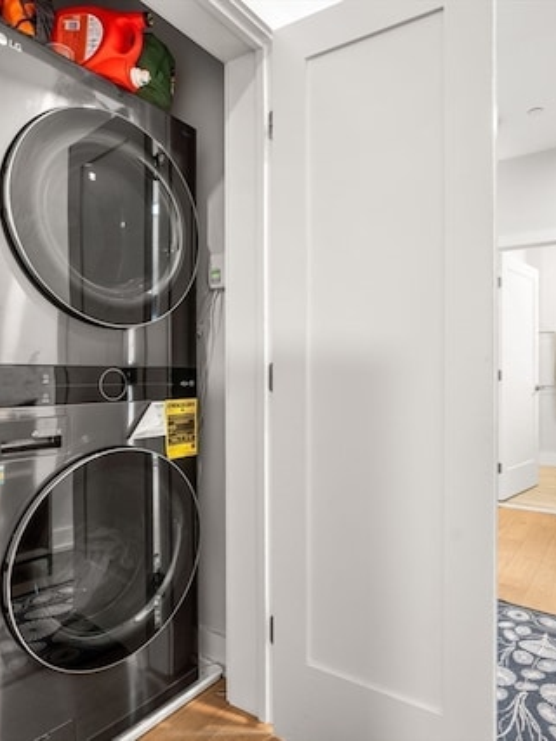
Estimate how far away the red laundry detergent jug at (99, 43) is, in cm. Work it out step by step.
Edges: (52, 42), (144, 42)
Physical span ≈ 26.9 cm
Span in the image = 144 − 52 = 92 px
Focal length ≈ 520 px
Depth = focal length × physical span / span in the image = 520 × 26.9 / 92 = 152.0 cm
